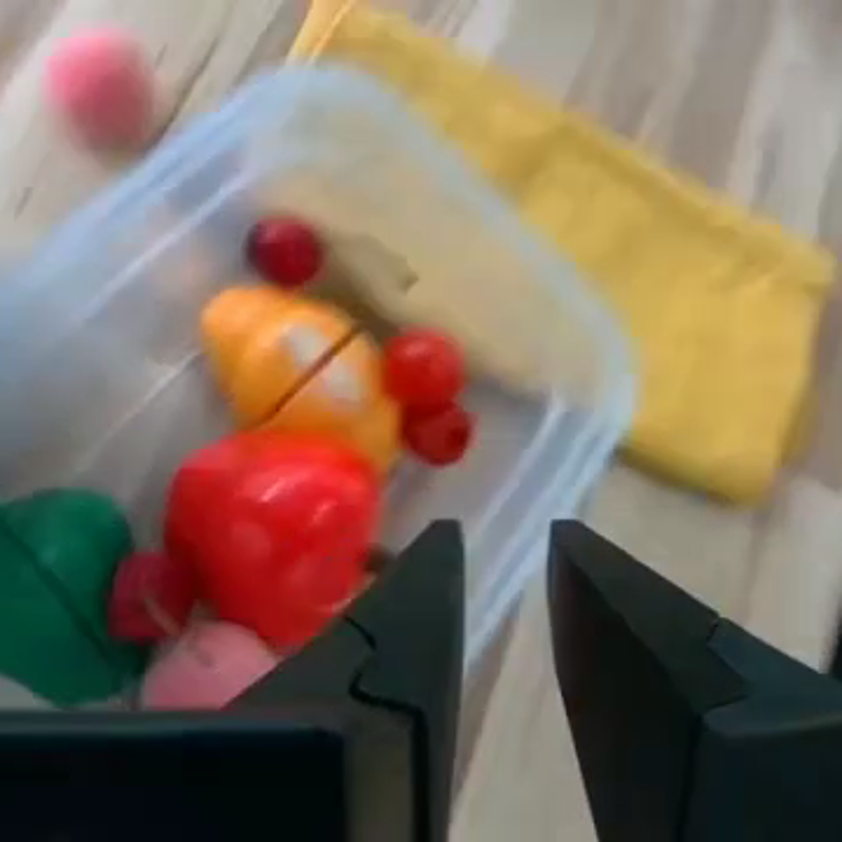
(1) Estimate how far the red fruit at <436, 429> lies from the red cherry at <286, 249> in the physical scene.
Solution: Around 71 mm.
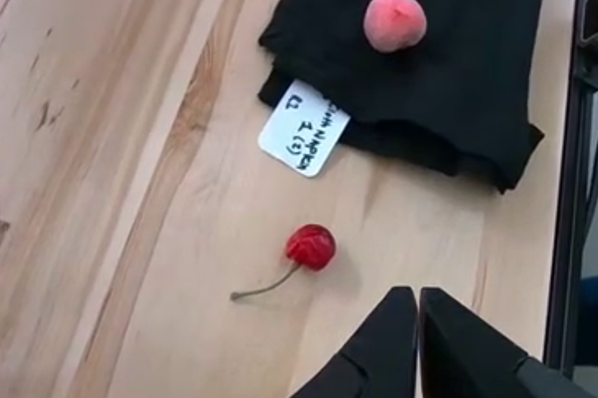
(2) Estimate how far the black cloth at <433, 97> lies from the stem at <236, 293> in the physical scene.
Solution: Around 148 mm.
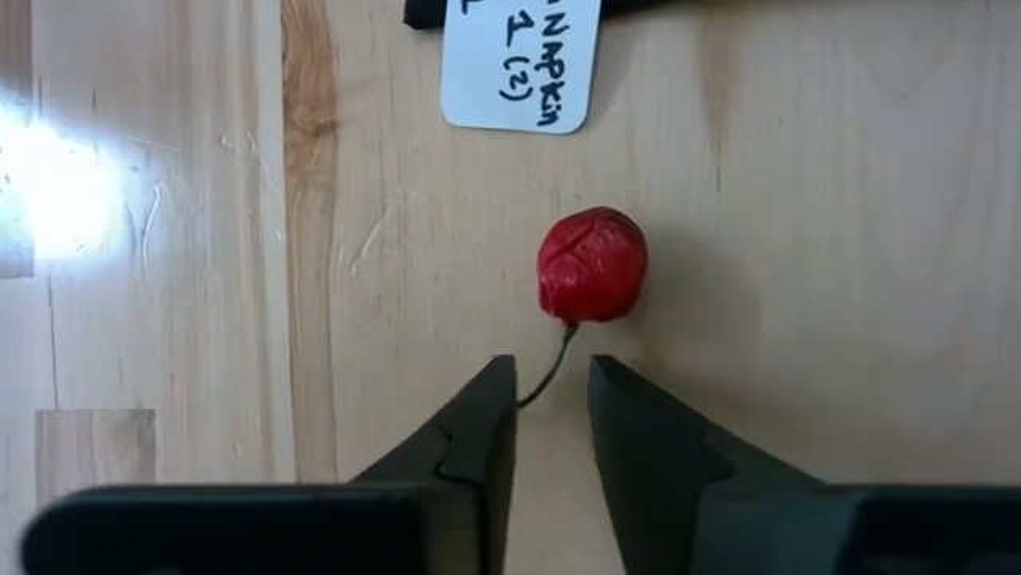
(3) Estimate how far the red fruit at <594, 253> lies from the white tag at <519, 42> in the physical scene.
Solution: Around 55 mm.
